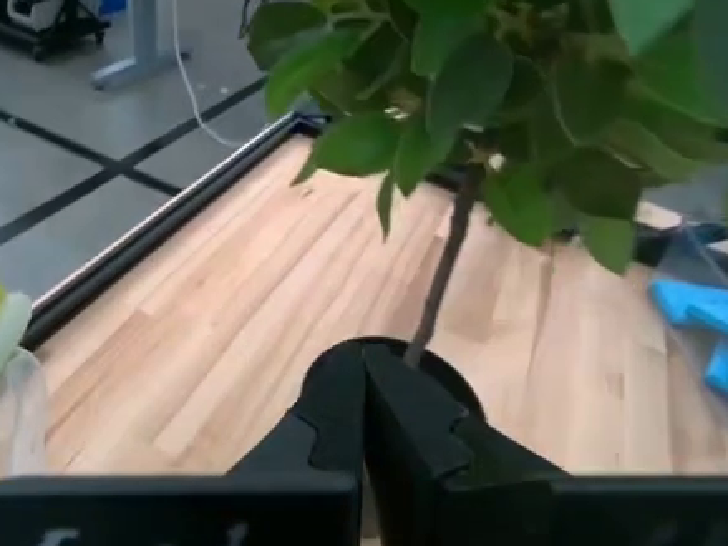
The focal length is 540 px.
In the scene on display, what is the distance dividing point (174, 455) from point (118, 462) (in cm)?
3.9

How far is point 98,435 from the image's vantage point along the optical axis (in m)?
0.378

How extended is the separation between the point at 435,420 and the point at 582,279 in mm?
654

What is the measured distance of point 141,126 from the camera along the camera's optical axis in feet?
7.715

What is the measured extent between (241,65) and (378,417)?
131.35 inches

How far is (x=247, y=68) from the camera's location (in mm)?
3074

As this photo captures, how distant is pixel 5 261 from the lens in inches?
61.71

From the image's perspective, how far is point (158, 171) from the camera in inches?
83.19

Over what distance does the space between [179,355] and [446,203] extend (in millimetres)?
430

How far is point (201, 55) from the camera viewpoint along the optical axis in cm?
308.0

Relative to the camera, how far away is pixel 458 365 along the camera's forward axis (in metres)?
0.518

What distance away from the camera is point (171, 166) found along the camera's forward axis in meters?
2.163

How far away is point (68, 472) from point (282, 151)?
50.9cm

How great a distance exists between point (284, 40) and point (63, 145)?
7.536ft

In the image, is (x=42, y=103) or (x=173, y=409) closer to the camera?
(x=173, y=409)

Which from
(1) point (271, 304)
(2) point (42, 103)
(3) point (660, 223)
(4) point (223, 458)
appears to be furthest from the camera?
(2) point (42, 103)

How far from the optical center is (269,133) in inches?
29.80

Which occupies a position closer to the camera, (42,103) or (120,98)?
(42,103)

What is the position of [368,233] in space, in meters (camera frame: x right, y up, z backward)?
(0.004, 0.047, -0.648)

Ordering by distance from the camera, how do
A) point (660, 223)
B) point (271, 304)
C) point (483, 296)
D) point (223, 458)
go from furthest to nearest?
point (660, 223) > point (483, 296) > point (271, 304) > point (223, 458)

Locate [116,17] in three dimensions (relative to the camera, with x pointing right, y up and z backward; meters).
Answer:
(-1.484, 1.534, -3.098)

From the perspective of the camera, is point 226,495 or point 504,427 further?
point 504,427

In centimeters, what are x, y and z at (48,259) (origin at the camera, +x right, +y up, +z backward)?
(-100.4, 4.3, -161.8)
